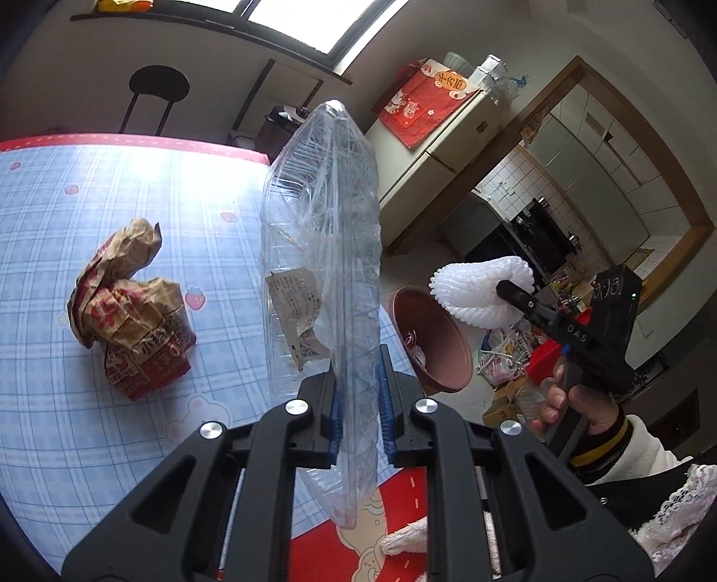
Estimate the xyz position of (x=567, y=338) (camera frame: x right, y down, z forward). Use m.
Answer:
(0.179, 0.044, 0.186)

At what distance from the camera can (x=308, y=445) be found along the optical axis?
6.7 cm

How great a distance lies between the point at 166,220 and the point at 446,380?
2.088 ft

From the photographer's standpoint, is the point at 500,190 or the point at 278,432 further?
the point at 500,190

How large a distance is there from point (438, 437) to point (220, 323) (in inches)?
10.52

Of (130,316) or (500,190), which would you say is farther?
(500,190)

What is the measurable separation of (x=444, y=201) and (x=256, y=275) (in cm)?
190.0

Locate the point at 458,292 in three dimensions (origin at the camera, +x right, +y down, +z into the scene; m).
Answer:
(0.106, 0.005, 0.284)

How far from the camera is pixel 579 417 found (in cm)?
19.0

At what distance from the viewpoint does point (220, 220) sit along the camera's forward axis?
358 millimetres

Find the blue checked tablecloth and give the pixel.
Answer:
(67, 202)

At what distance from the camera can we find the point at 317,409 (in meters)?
0.082

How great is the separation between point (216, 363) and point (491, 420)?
6.413ft

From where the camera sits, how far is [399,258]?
2338mm

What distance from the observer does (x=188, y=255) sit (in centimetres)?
29.1

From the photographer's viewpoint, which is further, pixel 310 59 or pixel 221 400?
pixel 310 59

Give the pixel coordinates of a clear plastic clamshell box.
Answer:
(323,233)

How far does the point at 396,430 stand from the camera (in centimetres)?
7.3

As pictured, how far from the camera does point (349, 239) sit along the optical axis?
9.2 centimetres
